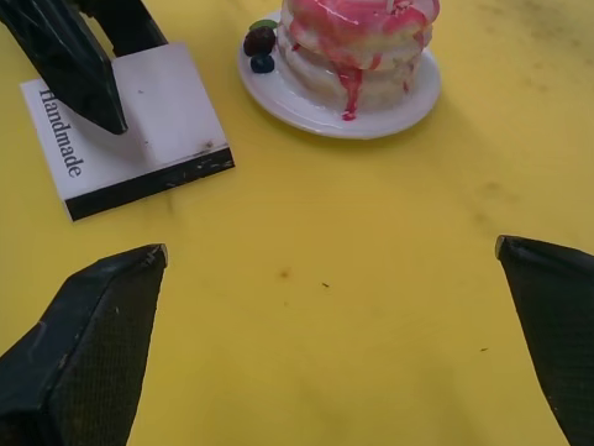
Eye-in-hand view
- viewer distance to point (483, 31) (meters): 0.350
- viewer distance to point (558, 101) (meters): 0.316
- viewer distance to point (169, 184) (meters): 0.243
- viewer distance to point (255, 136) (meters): 0.269
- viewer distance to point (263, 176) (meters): 0.255
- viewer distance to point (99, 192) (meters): 0.230
